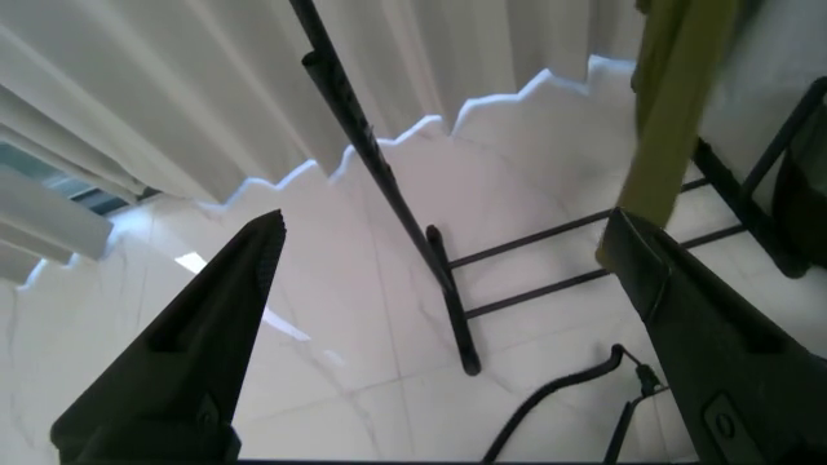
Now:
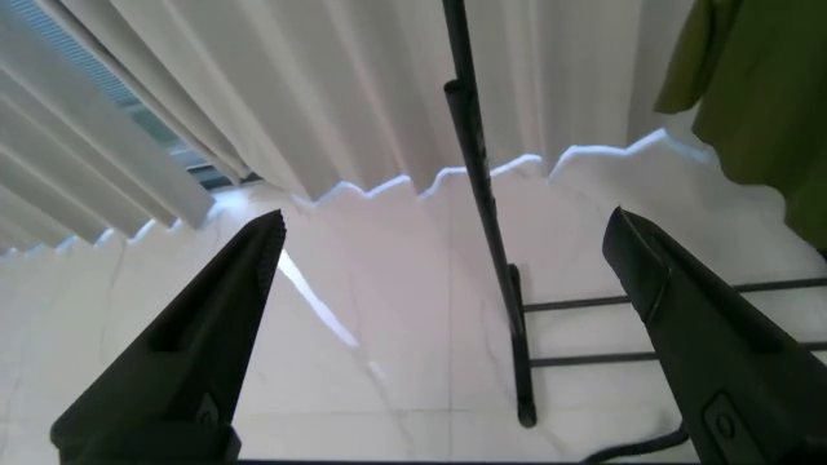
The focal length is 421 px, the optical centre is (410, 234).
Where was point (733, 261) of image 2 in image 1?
[625, 181]
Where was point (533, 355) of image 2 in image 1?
[466, 308]
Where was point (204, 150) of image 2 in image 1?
[86, 174]
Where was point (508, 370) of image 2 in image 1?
[446, 326]
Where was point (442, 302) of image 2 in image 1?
[373, 277]
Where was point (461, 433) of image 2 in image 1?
[415, 396]
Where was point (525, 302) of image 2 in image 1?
[450, 259]
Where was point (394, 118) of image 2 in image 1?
[285, 102]
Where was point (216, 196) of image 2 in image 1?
[113, 220]
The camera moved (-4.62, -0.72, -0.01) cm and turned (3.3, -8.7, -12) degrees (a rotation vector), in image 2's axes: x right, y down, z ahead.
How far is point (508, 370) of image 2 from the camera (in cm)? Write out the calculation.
In image 1: (446, 326)
Lens distortion: small
Corrected for the turn = (446, 326) rotated by (-3.3, 8.7, 12) degrees = (489, 366)
Disparity in x = 489 - 508 = -19 px
Pixels from centre = 489 - 410 = 79 px
Depth = (focal length * move right - pixels from centre * move ahead) / disparity = (421 * (-4.62) - 79 * (-0.01)) / (-19) = (-1945.02 - (-0.79)) / (-19) = -1944.23 / (-19) = 102.3 cm
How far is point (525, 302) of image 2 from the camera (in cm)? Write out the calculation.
In image 1: (450, 259)
Lens distortion: small
Corrected for the turn = (450, 259) rotated by (-3.3, 8.7, 12) degrees = (507, 299)
Disparity in x = 507 - 525 = -18 px
Pixels from centre = 507 - 410 = 97 px
Depth = (focal length * move right - pixels from centre * move ahead) / disparity = (421 * (-4.62) - 97 * (-0.01)) / (-18) = (-1945.02 - (-0.97)) / (-18) = -1944.05 / (-18) = 108.0 cm
